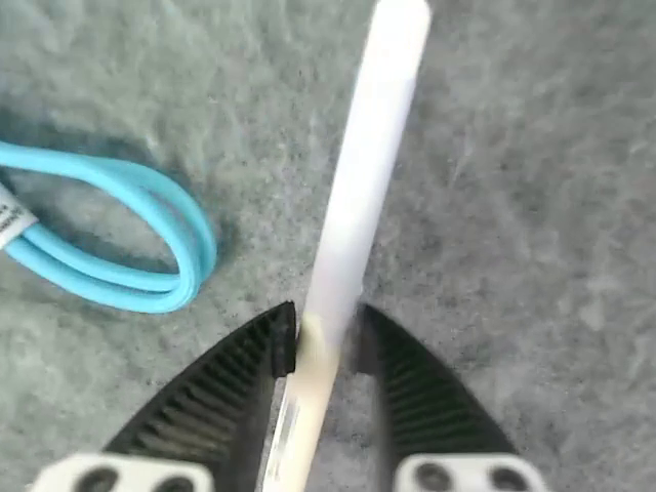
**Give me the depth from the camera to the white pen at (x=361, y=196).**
Roughly 11.9 cm.

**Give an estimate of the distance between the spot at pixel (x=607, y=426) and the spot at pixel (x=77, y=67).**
Estimated: 19.7 cm.

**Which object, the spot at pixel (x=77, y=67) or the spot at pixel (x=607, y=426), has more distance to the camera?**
I think the spot at pixel (x=607, y=426).

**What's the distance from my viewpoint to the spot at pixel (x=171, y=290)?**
Roughly 13.0 cm from the viewpoint.

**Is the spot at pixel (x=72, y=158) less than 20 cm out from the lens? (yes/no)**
Yes.

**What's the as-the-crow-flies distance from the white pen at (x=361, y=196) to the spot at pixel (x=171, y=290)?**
Roughly 6.0 cm in a straight line.

